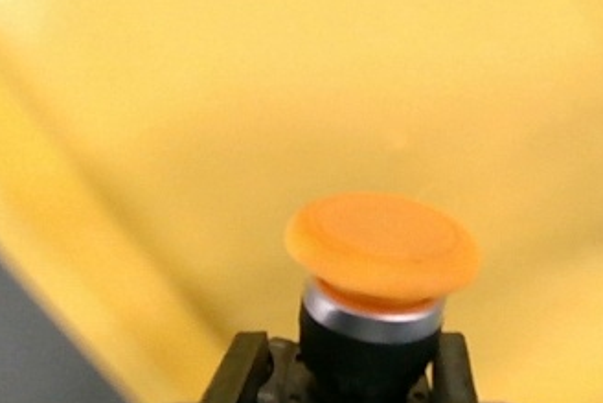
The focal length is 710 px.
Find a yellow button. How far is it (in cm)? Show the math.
Location: (385, 253)
Edges: (289, 251), (477, 251)
Size in pixels = 477 - 289 = 188 px
Real size ≈ 3.7 cm
Depth = focal length · real size / size in pixels = 710 · 3.7 / 188 = 14.0 cm
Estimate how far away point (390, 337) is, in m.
0.133
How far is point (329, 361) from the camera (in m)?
0.138
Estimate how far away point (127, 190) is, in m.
0.263
